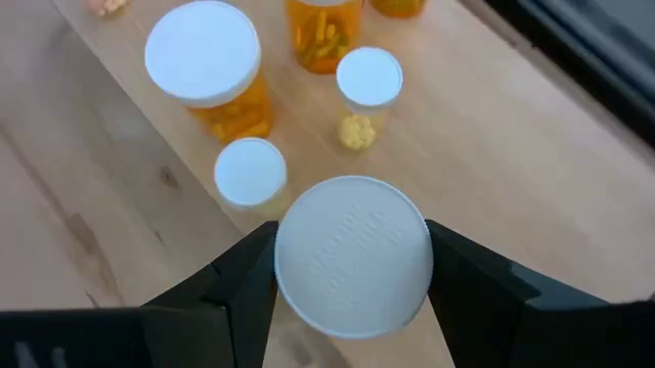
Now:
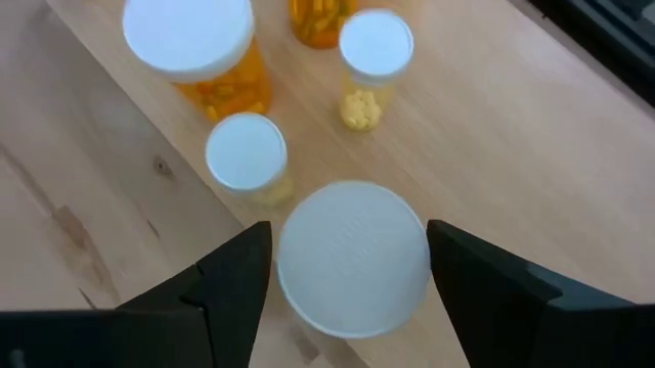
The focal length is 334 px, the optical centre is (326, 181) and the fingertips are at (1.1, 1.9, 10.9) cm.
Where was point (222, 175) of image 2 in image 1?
[228, 192]
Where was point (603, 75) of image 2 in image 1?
[585, 100]
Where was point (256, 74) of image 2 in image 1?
[260, 97]
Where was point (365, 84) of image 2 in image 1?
[360, 112]
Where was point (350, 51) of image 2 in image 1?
[345, 84]
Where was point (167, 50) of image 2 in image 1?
[182, 80]
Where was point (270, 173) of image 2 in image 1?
[271, 191]
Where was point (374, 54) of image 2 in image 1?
[368, 86]
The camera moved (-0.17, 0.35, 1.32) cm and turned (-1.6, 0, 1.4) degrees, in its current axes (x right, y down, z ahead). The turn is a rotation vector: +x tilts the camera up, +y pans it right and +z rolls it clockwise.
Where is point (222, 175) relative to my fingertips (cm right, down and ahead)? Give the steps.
Match in image 1: (228, 192)
Lens distortion: small
With the camera's turn undone = (228, 192) rotated by (1.6, 0, -1.4) degrees = (228, 185)
Disparity in y = 185 - 175 = 10 px
Pixels from centre = 185 - 181 = 4 px
Depth = (focal length × move down - pixels from centre × move ahead) / disparity = (334 × 0.35 - 4 × 1.32) / 10 = (116.9 - 5.28) / 10 = 111.62 / 10 = 11.2 cm
Right of the camera = (x - centre x) × depth / focal length = (222 - 326) × 11.2 / 334 = -3.5 cm
Down from the camera = (y - centre y) × depth / focal length = (175 - 181) × 11.2 / 334 = -0.2 cm
Offset = (right, down, depth) - fingertips = (-3.5, -0.2, 11.2) - (1.1, 1.9, 10.9) = (-4.6, -2.1, 0.3) cm
Would the fingertips close on that exact spot? no
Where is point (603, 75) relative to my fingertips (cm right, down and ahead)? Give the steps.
Match in image 1: (585, 100)
Lens distortion: small
With the camera's turn undone = (585, 100) rotated by (1.6, 0, -1.4) degrees = (585, 84)
Disparity in x = 585 - 603 = -18 px
Pixels from centre = 585 - 326 = 259 px
Depth = (focal length × move right - pixels from centre × move ahead) / disparity = (334 × (-0.17) - 259 × 1.32) / (-18) = (-56.78 - 341.88) / (-18) = -398.66 / (-18) = 22.1 cm
Right of the camera ≈ 18.6 cm
Down from the camera ≈ -7.2 cm
Offset = (right, down, depth) - fingertips = (18.6, -7.2, 22.1) - (1.1, 1.9, 10.9) = (17.5, -9.1, 11.2) cm
Would the fingertips close on that exact spot? no
